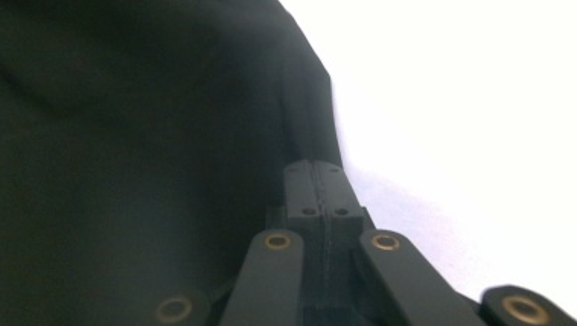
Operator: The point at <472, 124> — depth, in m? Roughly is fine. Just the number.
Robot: 0.16
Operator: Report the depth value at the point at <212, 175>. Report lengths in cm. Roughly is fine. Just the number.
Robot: 16
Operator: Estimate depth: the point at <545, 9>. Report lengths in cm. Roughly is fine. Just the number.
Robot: 19
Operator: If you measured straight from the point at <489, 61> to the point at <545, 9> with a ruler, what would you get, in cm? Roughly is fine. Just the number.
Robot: 5
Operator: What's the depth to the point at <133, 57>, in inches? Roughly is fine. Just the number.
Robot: 7
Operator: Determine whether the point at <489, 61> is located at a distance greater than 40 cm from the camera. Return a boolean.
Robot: False
